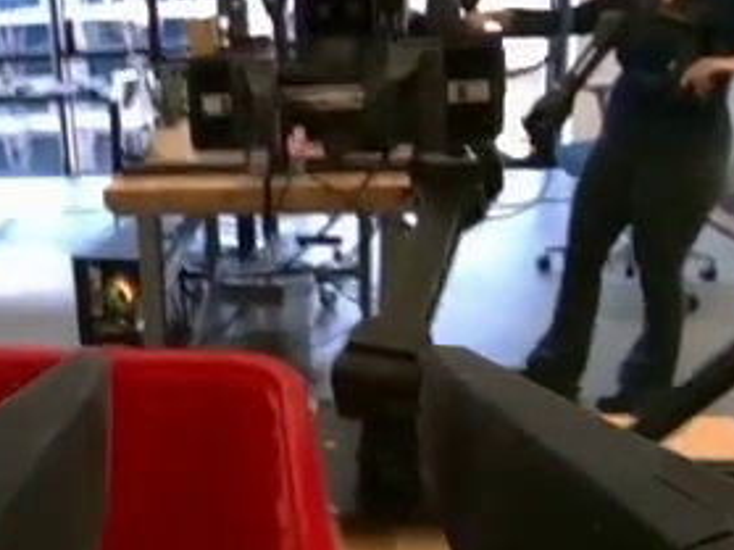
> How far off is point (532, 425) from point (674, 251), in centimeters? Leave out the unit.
257.2
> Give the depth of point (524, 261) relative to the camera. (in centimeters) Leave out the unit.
405.5
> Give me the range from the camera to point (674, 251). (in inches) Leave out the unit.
99.5
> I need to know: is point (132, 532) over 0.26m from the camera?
Yep.
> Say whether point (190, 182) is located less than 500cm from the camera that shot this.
Yep.
